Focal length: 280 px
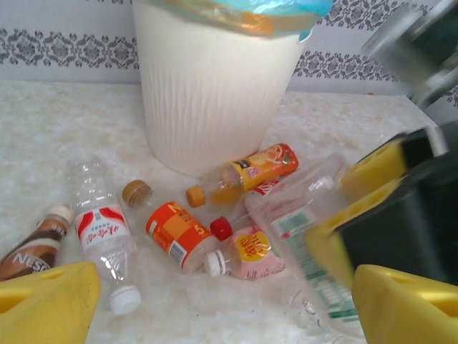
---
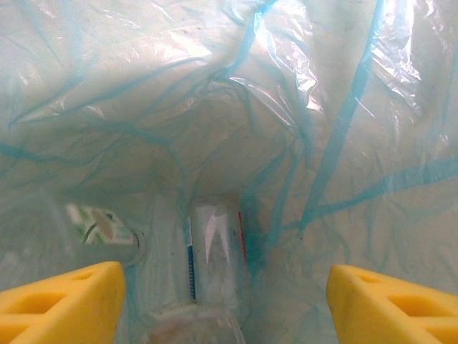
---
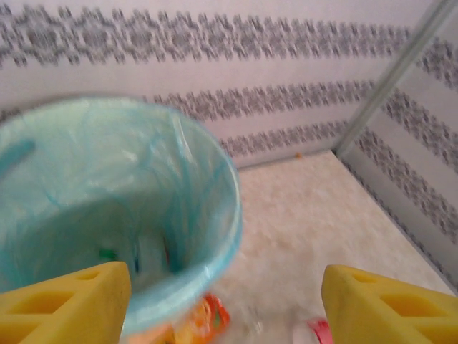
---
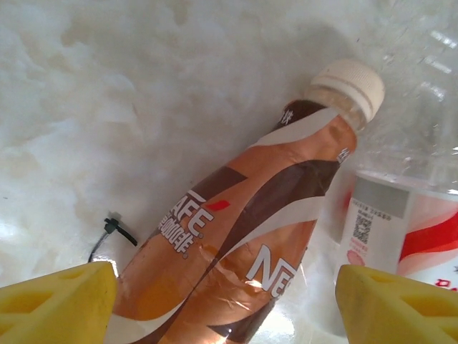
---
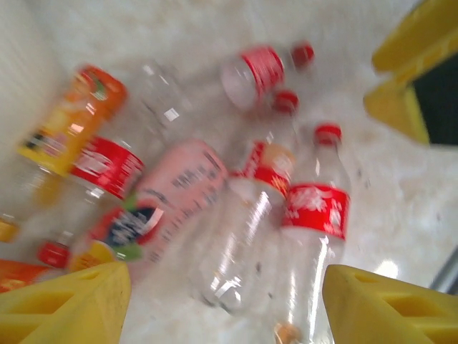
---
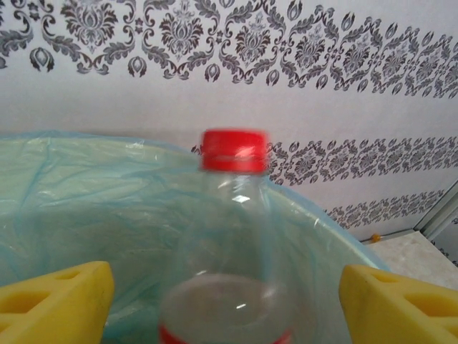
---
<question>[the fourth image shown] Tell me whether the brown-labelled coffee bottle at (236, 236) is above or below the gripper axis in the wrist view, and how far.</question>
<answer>0.9 centimeters up.</answer>
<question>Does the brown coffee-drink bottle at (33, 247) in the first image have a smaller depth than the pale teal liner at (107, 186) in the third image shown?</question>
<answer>Yes.</answer>
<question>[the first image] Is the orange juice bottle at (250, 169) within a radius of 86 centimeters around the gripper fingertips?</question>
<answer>Yes.</answer>
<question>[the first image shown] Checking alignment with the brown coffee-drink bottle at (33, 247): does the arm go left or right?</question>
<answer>Left.</answer>
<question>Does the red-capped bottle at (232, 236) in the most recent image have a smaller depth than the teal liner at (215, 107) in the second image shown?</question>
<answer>Yes.</answer>
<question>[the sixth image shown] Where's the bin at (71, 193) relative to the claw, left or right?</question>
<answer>Left.</answer>
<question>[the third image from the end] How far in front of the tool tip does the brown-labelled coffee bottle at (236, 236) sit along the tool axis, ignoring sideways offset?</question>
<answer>Approximately 0.9 centimeters.</answer>
